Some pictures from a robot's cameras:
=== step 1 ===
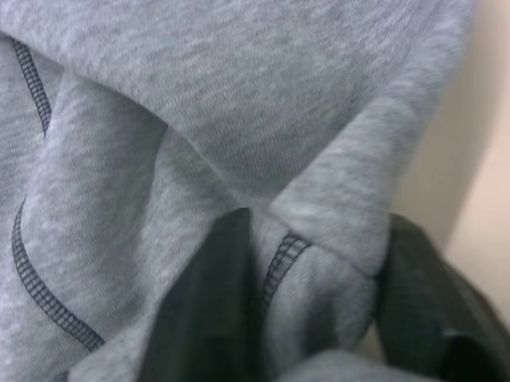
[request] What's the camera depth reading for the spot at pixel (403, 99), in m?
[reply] 0.082 m or so.
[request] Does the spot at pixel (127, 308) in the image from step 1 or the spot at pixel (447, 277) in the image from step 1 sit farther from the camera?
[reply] Looks like the spot at pixel (127, 308) in the image from step 1.
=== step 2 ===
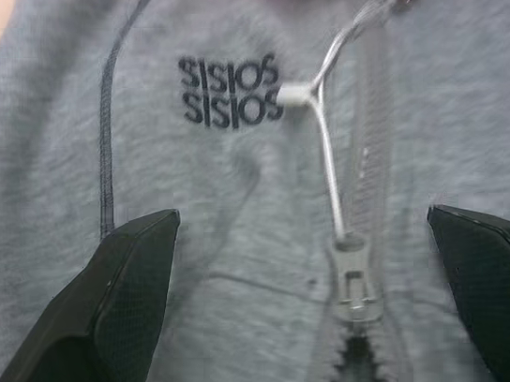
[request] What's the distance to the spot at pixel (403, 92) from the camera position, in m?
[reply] 0.126 m.
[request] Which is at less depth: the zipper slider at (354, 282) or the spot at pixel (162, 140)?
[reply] The zipper slider at (354, 282) sits closer.
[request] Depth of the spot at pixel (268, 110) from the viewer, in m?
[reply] 0.127 m or so.
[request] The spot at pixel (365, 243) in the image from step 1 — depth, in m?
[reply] Depth: 0.069 m.
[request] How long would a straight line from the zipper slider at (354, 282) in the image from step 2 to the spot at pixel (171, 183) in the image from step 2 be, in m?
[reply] ~0.061 m
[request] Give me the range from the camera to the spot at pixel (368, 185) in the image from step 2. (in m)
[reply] Roughly 0.112 m from the viewpoint.
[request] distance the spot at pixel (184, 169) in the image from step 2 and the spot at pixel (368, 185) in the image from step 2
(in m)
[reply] It comes to 0.057 m.
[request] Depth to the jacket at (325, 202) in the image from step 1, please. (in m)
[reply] 0.072 m.
